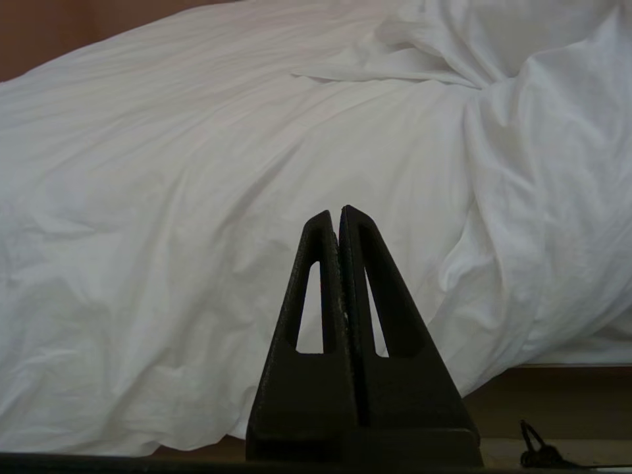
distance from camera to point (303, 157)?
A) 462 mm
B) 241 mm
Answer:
A
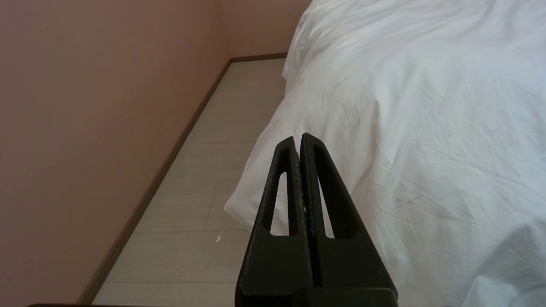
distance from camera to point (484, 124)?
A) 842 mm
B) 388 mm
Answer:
B
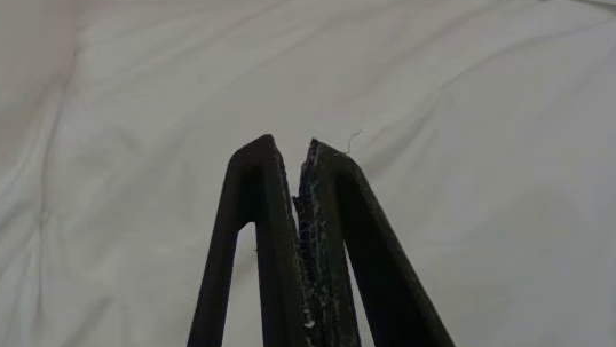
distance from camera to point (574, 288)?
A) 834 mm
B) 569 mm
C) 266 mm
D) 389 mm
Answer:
D
